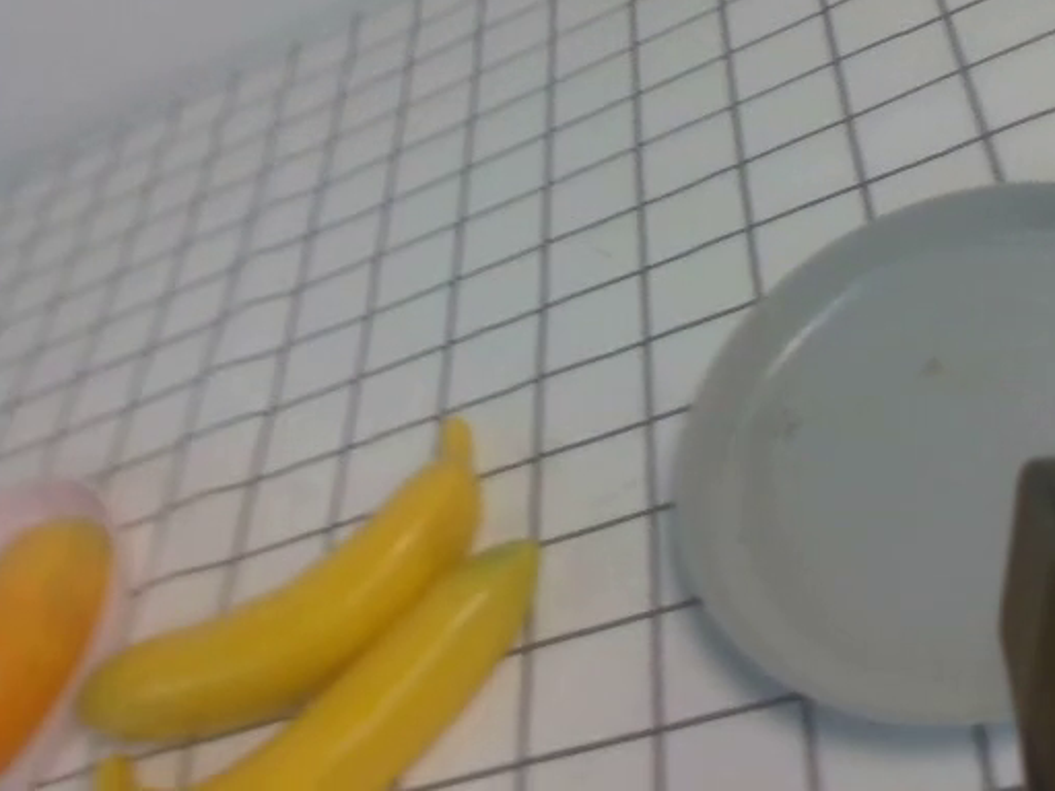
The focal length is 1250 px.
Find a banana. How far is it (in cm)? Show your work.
Pixel: (227, 672)
Endpoints: (125, 737), (479, 488)
Span in pixels = sqrt((479 - 125)^2 + (737 - 488)^2) = 433 px
Actual span ≈ 17.1 cm
Depth = focal length * actual span / span in pixels = 1250 * 17.1 / 433 = 49.4 cm
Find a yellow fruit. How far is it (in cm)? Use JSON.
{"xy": [44, 590], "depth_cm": 58.5}
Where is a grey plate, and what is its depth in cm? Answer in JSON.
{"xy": [992, 328], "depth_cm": 44.0}
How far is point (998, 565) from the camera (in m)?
0.385
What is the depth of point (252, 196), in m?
0.830
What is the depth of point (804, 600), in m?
0.410
